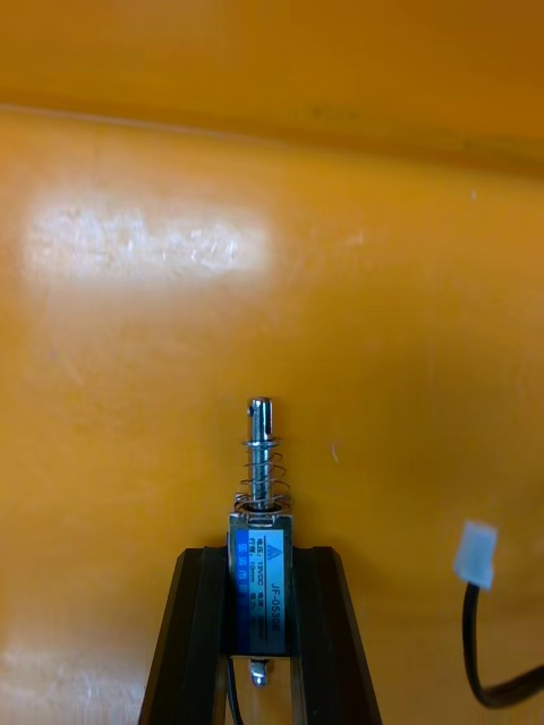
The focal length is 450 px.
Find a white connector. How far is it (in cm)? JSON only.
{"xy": [476, 553], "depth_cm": 10.3}
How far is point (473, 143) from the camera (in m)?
0.098
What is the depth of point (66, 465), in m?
0.107
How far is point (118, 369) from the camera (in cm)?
10.6
